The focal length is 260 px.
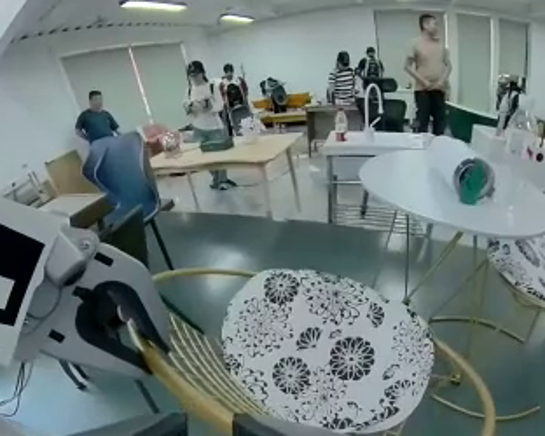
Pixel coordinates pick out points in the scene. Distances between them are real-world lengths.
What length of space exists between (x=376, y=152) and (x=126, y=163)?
1.335 meters

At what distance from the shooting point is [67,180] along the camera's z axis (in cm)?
340.0

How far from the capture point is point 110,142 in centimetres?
133.5

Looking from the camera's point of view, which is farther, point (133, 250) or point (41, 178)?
point (41, 178)

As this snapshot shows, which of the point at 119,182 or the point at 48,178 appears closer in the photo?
the point at 119,182

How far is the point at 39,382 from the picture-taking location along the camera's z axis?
80.1 centimetres

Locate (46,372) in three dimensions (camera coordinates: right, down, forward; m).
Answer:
(-1.125, 0.729, 0.862)

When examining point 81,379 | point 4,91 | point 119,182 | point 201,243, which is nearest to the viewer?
point 81,379

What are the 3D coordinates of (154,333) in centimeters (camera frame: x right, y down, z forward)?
(-9.8, 9.6, 19.2)

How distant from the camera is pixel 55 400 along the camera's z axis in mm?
731

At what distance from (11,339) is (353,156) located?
1671 mm

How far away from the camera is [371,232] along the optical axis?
5.726 feet

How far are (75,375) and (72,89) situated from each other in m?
4.760

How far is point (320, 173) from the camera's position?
345.5 cm

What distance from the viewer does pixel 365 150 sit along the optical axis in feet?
5.066

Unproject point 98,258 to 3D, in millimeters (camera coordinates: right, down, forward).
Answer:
(-124, 25, 164)

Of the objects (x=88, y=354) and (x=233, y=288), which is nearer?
(x=88, y=354)

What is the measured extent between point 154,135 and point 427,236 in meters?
4.482

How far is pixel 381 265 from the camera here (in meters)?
1.434

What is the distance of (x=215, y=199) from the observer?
3.086 meters

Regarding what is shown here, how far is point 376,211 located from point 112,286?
6.699ft

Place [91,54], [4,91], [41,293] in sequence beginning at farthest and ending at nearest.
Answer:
[91,54], [4,91], [41,293]

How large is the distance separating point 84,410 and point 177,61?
7.051 metres
